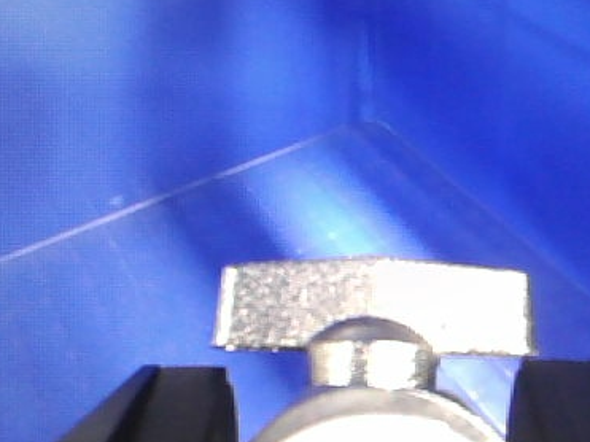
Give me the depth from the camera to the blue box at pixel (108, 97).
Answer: 0.433 metres.
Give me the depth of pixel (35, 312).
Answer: 0.435 metres.
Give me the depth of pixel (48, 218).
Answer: 0.459 metres.
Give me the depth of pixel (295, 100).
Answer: 0.484 metres.
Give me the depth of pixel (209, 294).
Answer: 0.424 metres.
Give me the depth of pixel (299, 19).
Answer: 0.459 metres.
